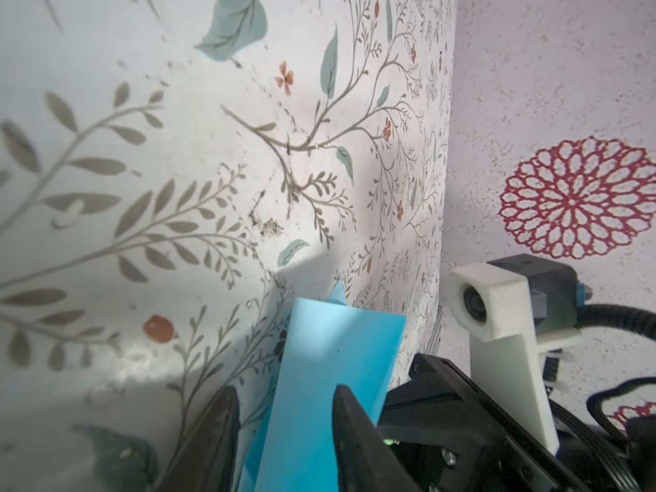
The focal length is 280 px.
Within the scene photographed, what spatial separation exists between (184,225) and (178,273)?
0.013 meters

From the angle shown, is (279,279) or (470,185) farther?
(470,185)

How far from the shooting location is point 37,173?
1.71 inches

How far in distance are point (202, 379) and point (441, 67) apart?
415 millimetres

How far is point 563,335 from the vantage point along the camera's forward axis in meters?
0.154

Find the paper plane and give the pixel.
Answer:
(332,354)

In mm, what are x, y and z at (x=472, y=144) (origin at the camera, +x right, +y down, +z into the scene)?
(235, -160, 504)

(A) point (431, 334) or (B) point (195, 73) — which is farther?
(A) point (431, 334)

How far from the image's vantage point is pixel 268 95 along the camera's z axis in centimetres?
9.6

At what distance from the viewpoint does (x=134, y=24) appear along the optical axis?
0.055 m

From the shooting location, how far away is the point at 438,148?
395 millimetres

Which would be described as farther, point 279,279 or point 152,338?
point 279,279

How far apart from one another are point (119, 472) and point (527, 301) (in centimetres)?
17.1

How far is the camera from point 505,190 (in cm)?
50.8

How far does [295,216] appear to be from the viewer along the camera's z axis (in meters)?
0.119

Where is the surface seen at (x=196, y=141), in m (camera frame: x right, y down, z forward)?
(-0.037, -0.027, 0.072)

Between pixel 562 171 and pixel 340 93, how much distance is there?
47.3 centimetres

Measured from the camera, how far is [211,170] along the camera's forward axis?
3.06 inches
